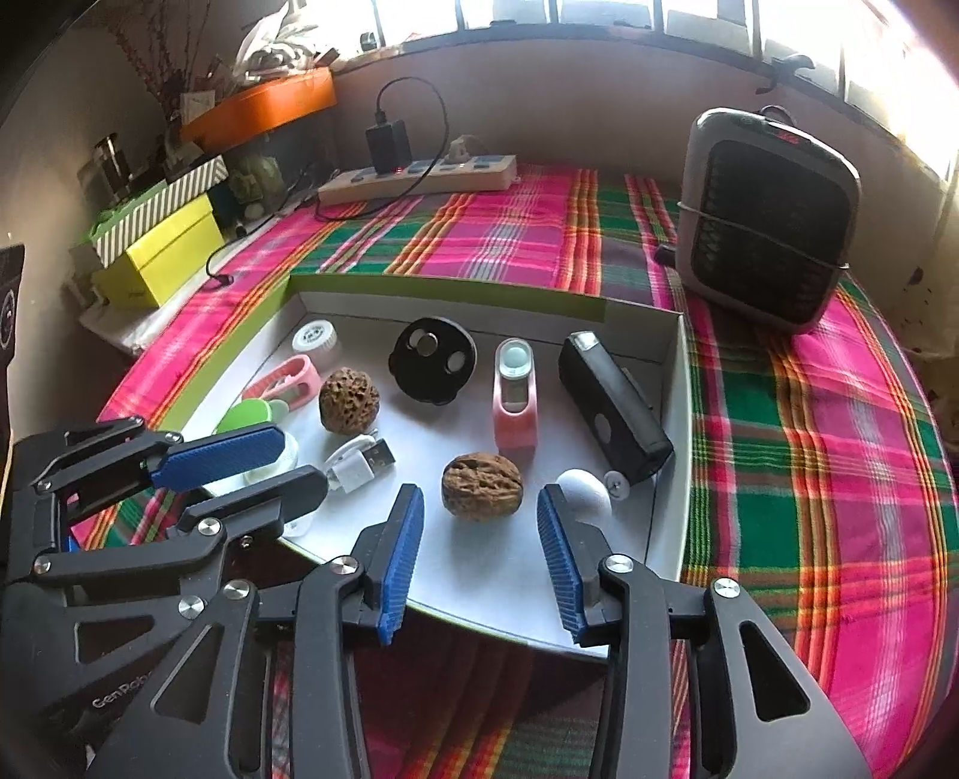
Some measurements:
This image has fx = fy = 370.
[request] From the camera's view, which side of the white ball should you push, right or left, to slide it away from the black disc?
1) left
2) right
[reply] 1
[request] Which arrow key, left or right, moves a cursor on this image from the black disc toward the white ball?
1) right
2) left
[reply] 1
